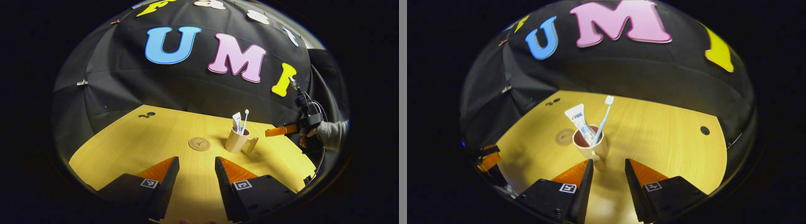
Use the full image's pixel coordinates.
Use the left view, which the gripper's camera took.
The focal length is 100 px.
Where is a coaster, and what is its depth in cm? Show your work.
Position in the image: (199, 144)
Edge pixels: (188, 144), (210, 144)
Apparent size = 210 − 188 = 22 px
True size ≈ 8.8 cm
Distance from the camera = focal length × true size ÷ apparent size = 100 × 8.8 ÷ 22 = 40.0 cm
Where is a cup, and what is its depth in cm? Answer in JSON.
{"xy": [237, 140], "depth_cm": 32.7}
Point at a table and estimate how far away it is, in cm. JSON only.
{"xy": [140, 139], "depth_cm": 32.2}
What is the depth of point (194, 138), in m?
0.407
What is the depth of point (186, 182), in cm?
20.5
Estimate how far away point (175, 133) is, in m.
0.419
